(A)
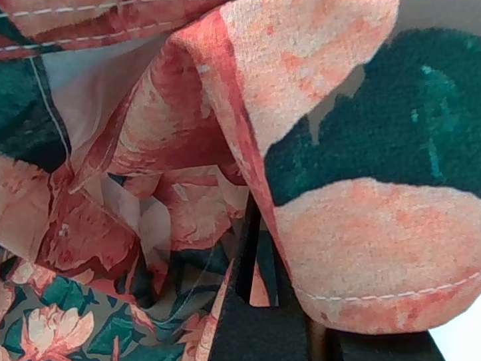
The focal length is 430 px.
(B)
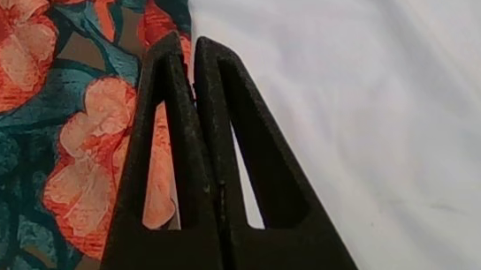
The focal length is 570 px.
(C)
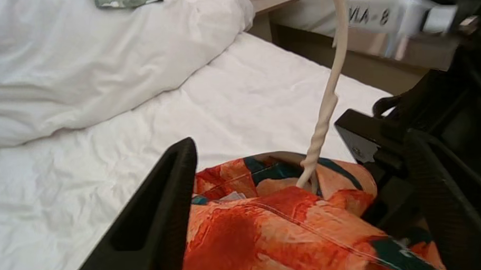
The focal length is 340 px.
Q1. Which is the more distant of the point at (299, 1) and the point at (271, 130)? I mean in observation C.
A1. the point at (299, 1)

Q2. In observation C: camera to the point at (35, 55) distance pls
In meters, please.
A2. 0.841m

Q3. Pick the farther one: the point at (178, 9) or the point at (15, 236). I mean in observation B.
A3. the point at (178, 9)

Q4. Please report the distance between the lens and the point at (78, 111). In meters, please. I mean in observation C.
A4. 0.880m

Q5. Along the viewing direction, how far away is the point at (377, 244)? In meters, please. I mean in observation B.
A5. 0.267m

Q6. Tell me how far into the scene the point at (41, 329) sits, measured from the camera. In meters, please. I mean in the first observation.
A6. 0.362m

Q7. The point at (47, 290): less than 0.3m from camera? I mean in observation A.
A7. nope

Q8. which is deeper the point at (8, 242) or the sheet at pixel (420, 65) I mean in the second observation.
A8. the sheet at pixel (420, 65)

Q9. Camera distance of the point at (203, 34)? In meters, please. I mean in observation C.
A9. 1.051m

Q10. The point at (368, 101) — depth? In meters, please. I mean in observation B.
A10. 0.291m

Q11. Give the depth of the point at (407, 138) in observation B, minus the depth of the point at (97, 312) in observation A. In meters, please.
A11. -0.068m

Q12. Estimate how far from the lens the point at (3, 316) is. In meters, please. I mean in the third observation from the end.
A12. 0.387m

